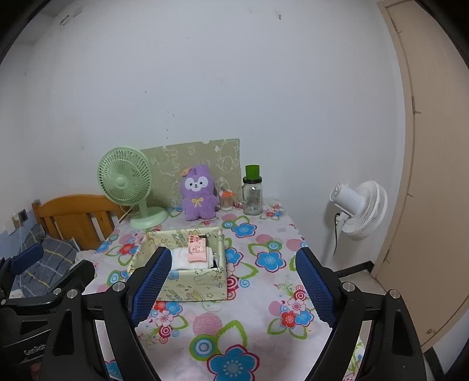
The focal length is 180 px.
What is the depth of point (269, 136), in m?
0.720
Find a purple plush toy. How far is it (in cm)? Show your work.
Location: (199, 200)
Opposite edges: (181, 193), (213, 191)
Apparent span = √((213 − 181)² + (193 − 191)²) = 32 px
Actual span ≈ 12.8 cm
Distance from the camera = focal length × actual span ÷ apparent span = 180 × 12.8 ÷ 32 = 72.0 cm
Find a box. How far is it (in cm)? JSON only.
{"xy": [183, 285], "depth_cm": 31.0}
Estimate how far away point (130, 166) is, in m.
0.511
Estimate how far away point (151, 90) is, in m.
0.605
